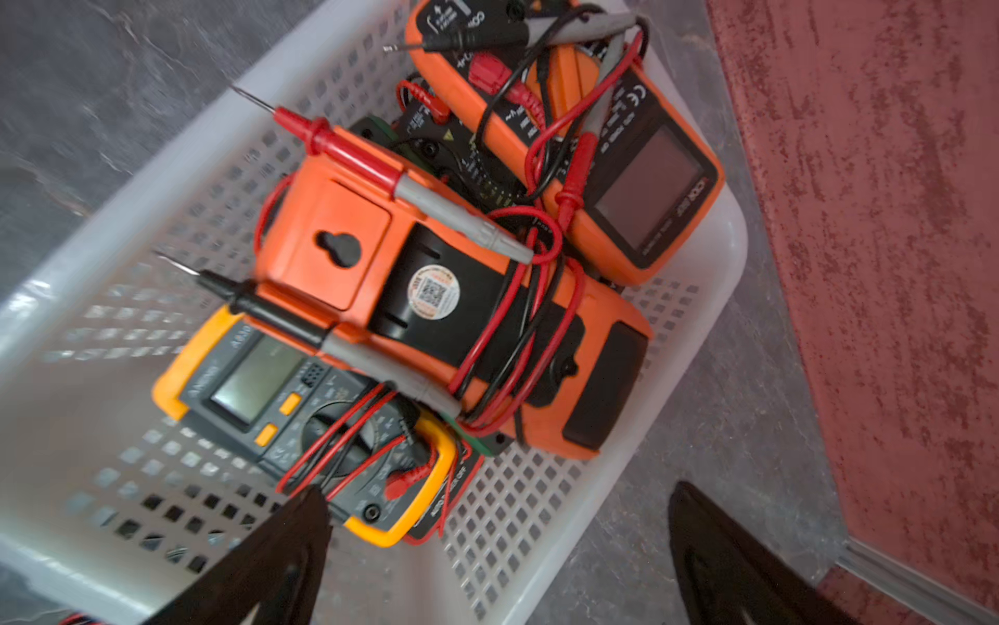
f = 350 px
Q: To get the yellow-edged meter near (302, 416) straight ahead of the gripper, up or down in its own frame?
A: down
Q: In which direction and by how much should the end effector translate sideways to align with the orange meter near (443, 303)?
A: left 2 cm
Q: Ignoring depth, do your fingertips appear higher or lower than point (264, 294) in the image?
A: lower
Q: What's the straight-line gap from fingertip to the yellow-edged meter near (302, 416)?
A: 13 cm
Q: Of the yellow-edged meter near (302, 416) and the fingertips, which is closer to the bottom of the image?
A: the fingertips
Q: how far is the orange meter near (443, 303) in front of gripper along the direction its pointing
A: 6 cm
